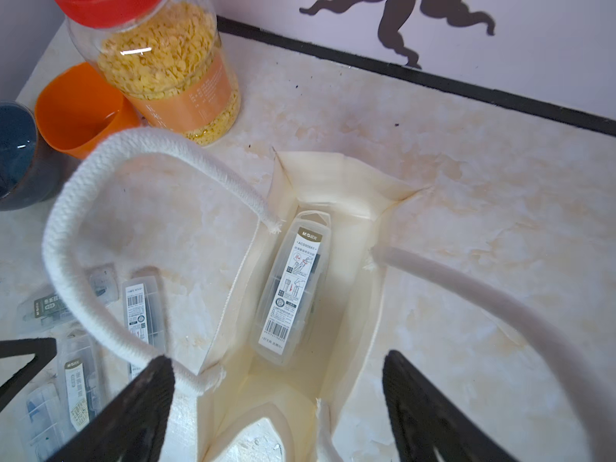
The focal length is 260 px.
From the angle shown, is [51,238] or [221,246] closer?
[51,238]

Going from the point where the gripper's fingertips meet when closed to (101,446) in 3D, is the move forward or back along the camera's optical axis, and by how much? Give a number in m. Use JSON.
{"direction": "back", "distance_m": 0.040}

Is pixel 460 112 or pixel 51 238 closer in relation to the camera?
pixel 51 238

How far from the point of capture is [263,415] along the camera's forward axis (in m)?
0.178

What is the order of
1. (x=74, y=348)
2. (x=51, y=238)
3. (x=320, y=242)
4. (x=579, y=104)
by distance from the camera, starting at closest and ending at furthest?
(x=51, y=238) → (x=320, y=242) → (x=74, y=348) → (x=579, y=104)

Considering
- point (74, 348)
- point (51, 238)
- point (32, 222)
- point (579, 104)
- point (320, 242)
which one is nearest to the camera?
point (51, 238)

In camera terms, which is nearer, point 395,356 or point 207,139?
point 395,356

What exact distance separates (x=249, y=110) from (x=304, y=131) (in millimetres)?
90

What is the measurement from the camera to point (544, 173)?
36.3 cm

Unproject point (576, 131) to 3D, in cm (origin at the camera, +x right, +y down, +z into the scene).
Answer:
(34.5, -12.0, 37.5)

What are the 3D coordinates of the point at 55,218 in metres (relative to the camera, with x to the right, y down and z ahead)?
(-0.100, -0.005, 0.092)

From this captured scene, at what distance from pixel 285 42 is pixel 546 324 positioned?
48.8 centimetres

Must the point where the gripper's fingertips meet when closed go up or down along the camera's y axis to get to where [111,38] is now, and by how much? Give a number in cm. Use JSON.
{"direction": "up", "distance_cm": 20.6}

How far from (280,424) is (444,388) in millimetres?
220

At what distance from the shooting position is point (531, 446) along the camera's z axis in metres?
0.305

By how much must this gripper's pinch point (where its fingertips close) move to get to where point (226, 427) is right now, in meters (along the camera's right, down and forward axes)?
(-0.050, 0.085, 0.091)

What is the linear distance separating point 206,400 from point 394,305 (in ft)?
0.756

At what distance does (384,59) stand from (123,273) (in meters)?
0.481

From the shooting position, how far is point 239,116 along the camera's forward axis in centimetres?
37.6

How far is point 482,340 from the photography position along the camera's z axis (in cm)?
32.3

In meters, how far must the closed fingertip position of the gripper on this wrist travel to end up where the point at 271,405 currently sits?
0.117

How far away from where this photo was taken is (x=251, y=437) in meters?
0.174

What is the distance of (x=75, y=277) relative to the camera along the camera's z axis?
100 mm

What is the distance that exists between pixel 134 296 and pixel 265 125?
279 mm

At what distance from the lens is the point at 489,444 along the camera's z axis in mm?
64

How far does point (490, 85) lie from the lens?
1.309 feet

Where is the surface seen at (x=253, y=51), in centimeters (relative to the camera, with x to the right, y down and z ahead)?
(-8.8, -26.7, 39.9)
